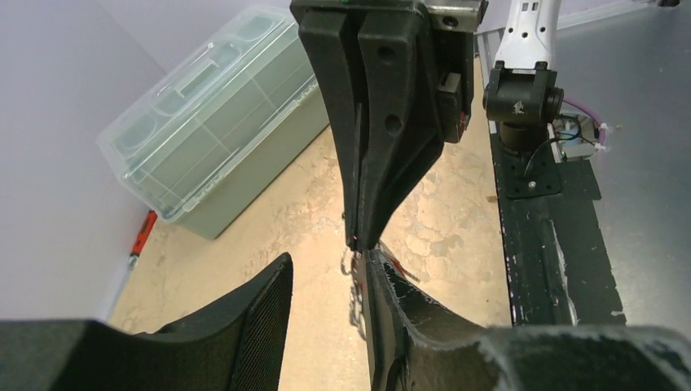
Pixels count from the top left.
Query: What's the depth of point (29, 39) in this frame?
a. 0.379 metres
b. 0.630 metres
Result: b
Query: Let me know the depth of point (278, 155).
a. 0.418 metres
b. 0.662 metres
Result: b
Query: how far is point (29, 39) from point (278, 155) in real life
a. 0.234 metres
b. 0.492 metres
Result: b
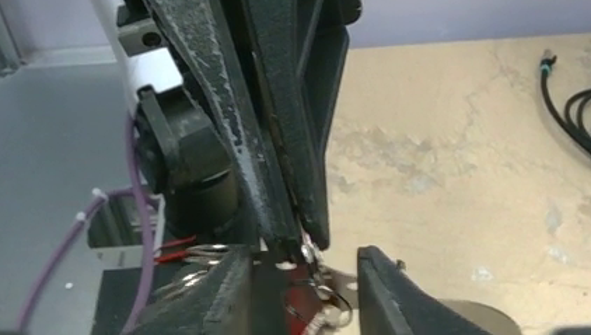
Query: What's the depth of point (95, 296) in this frame?
a. 0.499 metres
b. 1.096 metres
Result: a
Query: Let me know the depth of point (546, 136).
a. 0.611 metres
b. 0.436 metres
c. 0.311 metres
Result: a
Query: how far is point (411, 31) from point (95, 296) in real life
a. 0.219 metres
b. 0.483 metres
c. 0.325 metres
Result: b
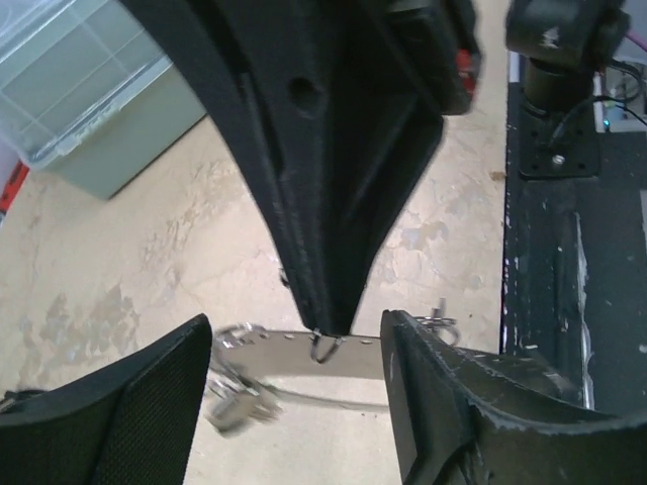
Query: What's the depth of point (465, 317) in this frame?
a. 0.815 metres
b. 0.391 metres
Result: b
Query: Let me know the depth of point (313, 288).
a. 0.060 metres
b. 0.130 metres
Result: b
Query: how far is point (177, 181) from point (489, 458) in real life
a. 1.092 metres
b. 0.572 metres
Result: b
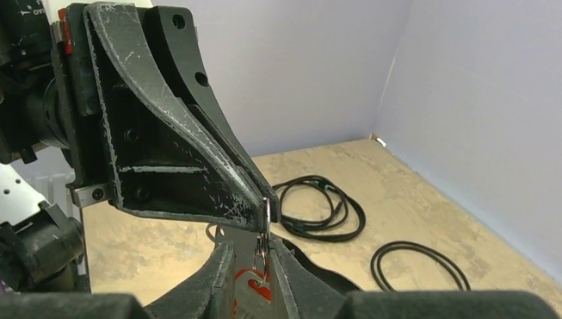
Query: What's the depth of point (526, 141) in this frame?
a. 1.035 metres
b. 0.699 metres
Result: b
Query: Let me know the depth of point (489, 21).
a. 0.730 metres
b. 0.421 metres
c. 0.243 metres
d. 0.140 metres
Result: a
Query: how far is point (553, 169) from point (429, 152) in real life
a. 0.259 metres
b. 0.156 metres
c. 0.430 metres
Result: a
